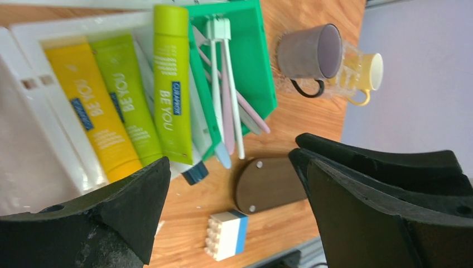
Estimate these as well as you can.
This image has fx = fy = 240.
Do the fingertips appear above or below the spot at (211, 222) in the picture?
above
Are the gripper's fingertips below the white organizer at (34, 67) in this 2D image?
yes
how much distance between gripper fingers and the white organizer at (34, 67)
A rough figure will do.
15 centimetres
